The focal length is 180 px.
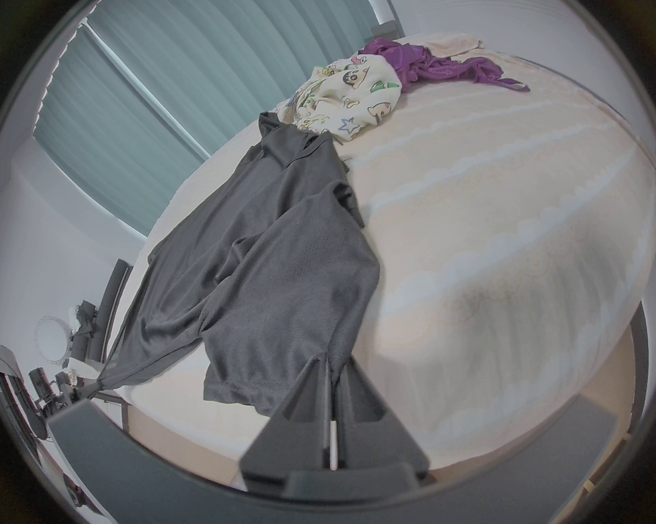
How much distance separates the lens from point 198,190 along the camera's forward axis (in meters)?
0.53

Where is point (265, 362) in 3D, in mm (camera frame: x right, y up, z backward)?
(-39, -63, -99)

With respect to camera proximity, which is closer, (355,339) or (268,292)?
(355,339)

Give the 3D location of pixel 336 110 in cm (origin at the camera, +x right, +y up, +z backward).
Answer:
(1.3, 21.9, -20.6)

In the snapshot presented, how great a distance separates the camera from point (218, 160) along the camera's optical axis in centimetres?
66.2

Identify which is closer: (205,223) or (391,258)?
(391,258)

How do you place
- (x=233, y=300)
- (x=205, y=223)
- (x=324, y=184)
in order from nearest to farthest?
1. (x=233, y=300)
2. (x=324, y=184)
3. (x=205, y=223)

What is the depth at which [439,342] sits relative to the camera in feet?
0.25

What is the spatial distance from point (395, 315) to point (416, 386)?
3.9 cm

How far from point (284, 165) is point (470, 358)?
0.28 metres

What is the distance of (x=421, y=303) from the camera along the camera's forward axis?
90 mm

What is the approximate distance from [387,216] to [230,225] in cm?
17.0

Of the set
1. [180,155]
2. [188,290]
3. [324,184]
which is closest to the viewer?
[324,184]

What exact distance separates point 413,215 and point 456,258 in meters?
0.04

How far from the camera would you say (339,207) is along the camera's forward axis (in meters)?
0.12

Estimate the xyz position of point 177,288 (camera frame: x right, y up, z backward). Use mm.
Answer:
(-222, -38, -211)

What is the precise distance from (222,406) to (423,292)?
0.568 feet

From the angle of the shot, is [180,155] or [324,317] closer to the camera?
[324,317]

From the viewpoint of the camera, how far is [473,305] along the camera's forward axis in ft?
0.25

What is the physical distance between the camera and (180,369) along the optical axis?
0.14m

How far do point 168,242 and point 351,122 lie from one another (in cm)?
50.4

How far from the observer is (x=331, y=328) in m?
0.10

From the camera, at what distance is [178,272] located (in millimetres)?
244
